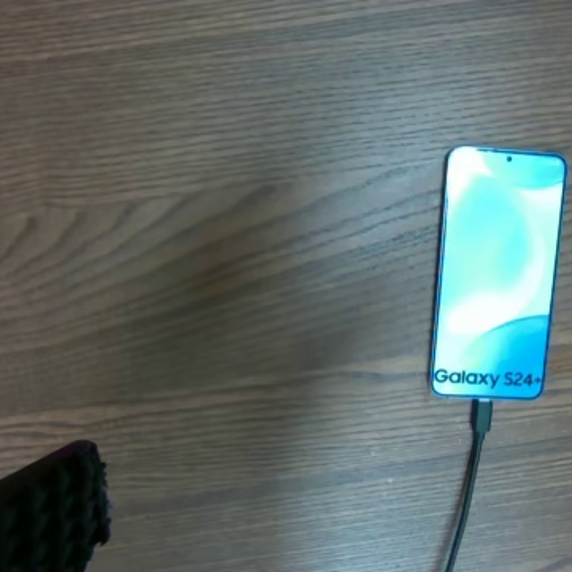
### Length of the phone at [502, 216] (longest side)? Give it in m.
0.158

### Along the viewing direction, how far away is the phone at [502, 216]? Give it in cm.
32.1

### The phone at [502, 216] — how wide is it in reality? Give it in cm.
7.4

